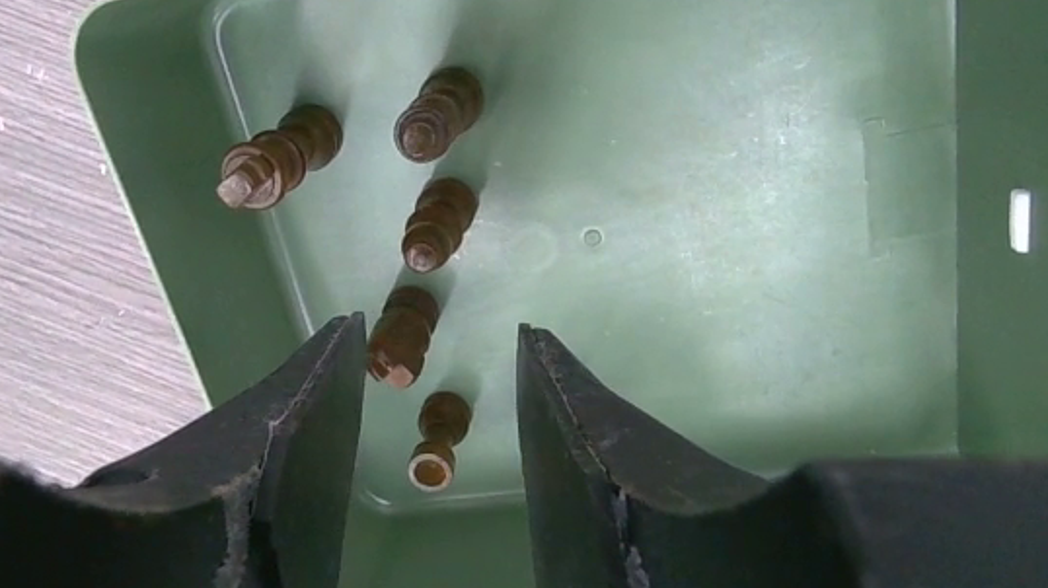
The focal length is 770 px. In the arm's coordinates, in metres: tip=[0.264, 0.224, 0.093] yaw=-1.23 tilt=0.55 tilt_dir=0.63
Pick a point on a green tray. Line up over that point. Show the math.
Green tray: pixel (766, 45)
Going straight down, the gripper lands at: (487, 223)
Offset right in the image ≈ 0.070 m
Offset up in the image ≈ 0.051 m
Image right, in the arm's axes = (cos(yaw), sin(yaw)) = (cos(-1.23), sin(-1.23)) = (0.334, -0.942)
Image up, in the arm's axes = (-sin(yaw), cos(yaw)) = (0.942, 0.334)
Move = offset right × image right + offset up × image up = 0.070 × (0.334, -0.942) + 0.051 × (0.942, 0.334) = (0.071, -0.049) m
New position = tip + move = (0.264, 0.224) + (0.071, -0.049) = (0.335, 0.175) m
Length of the move = √(0.071² + (-0.049)²) = 0.086 m
Lined up before the move (within 0.02 m)? 0.086 ≥ 0.02, so no
